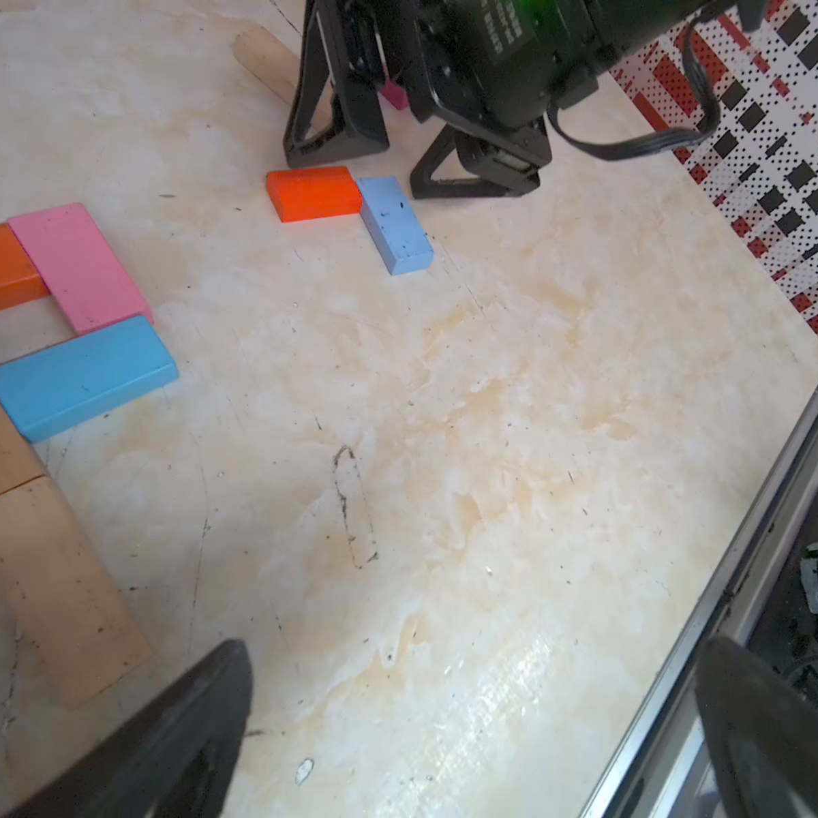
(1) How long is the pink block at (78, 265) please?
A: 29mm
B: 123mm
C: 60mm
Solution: C
